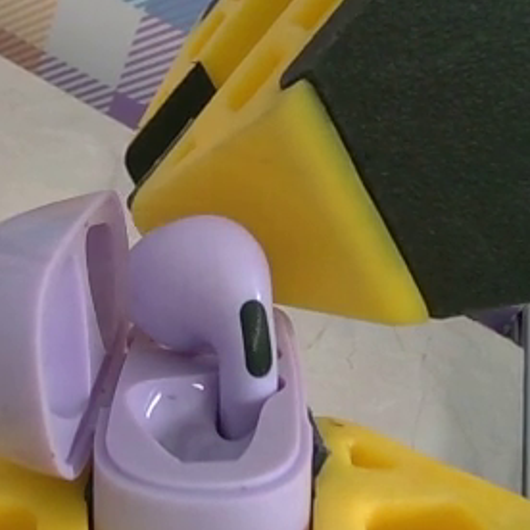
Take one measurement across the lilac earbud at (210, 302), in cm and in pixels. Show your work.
Physical span: about 2.0 cm
Edge pixels: (154, 231), (278, 386)
Apparent span = sqrt((278 - 154)^2 + (386 - 231)^2) = 198 px
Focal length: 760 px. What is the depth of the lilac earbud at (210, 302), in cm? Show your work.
Depth = focal length * physical span / apparent span = 760 * 2.0 / 198 = 7.7 cm
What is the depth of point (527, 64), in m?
0.082
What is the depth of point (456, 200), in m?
0.087
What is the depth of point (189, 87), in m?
0.125
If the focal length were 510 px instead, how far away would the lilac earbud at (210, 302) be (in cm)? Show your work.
Depth = focal length * physical span / apparent span = 510 * 2.0 / 198 = 5.2 cm
